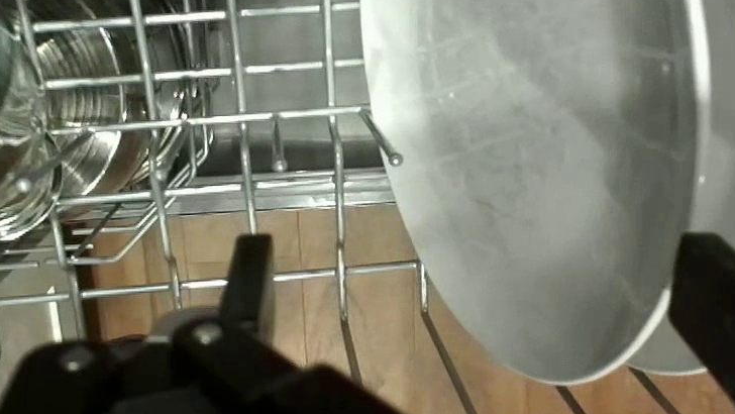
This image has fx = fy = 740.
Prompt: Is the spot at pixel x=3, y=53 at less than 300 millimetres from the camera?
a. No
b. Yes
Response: b

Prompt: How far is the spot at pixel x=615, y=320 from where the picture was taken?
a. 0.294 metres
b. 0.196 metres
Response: b

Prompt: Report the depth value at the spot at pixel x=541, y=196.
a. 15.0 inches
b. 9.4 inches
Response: b

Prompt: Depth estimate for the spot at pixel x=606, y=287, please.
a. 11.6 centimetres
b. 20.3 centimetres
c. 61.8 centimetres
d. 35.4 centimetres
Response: b

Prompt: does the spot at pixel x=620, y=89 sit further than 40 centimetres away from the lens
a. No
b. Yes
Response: a

